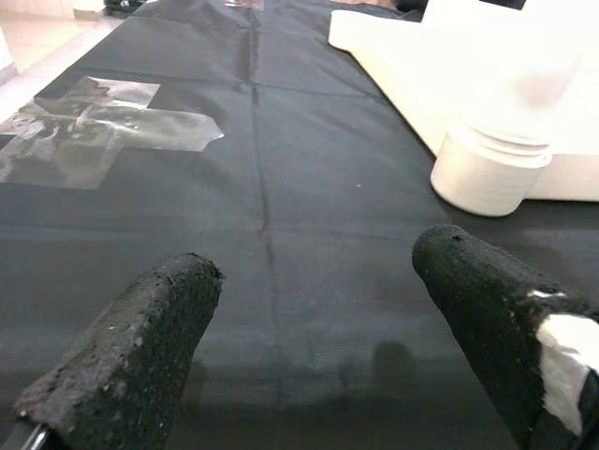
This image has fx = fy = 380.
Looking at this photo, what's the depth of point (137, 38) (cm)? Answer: Roughly 38.3 centimetres
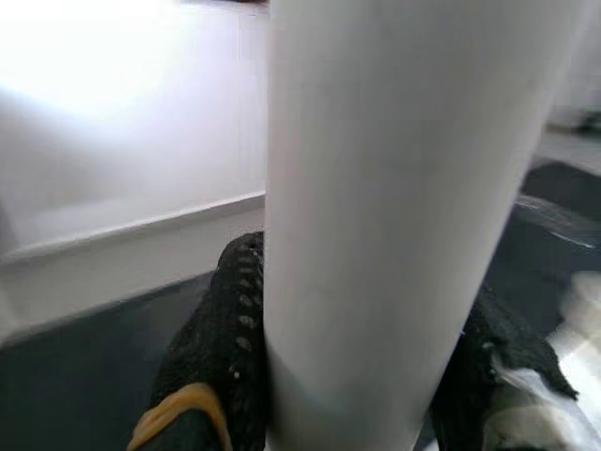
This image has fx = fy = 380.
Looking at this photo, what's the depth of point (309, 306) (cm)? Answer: Roughly 5.4 centimetres
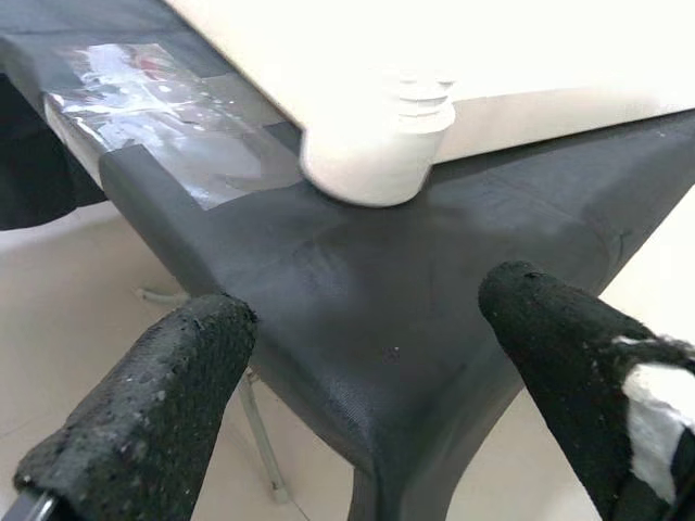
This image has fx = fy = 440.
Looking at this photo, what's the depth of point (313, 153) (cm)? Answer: Roughly 19.6 centimetres
